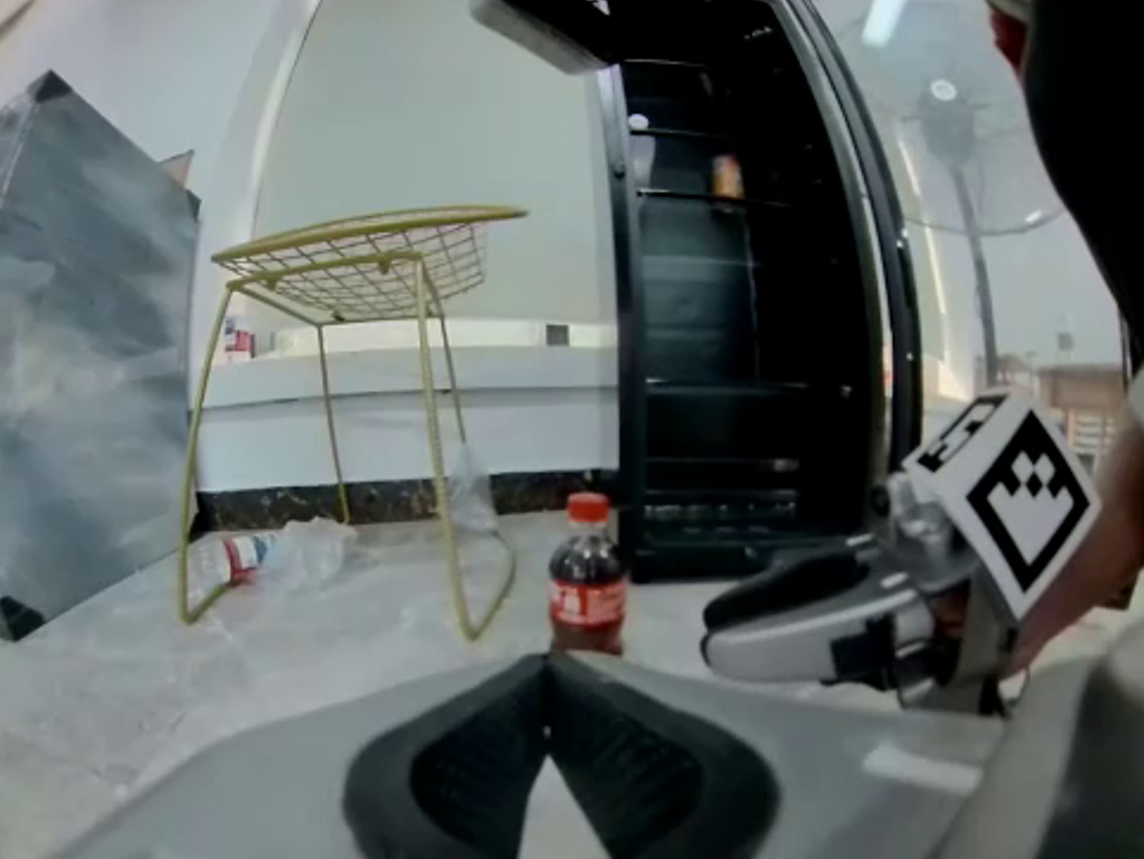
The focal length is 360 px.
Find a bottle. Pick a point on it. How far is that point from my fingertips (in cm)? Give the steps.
Where the fingertips would meet: at (551, 640), depth ≈ 11.0 cm
Bottle: at (589, 582), depth ≈ 24.5 cm
Forward = object depth - fingertip depth = 24.5 - 11.0 = 13.5 cm
Right of the fingertips ≈ 3.7 cm
Down from the fingertips ≈ 2.2 cm
Straight-line distance = √(forward² + right² + down²) = √(13.5² + 3.7² + 2.2²) = 14.2 cm
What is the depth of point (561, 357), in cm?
78.6
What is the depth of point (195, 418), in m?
0.342
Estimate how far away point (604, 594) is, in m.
0.243
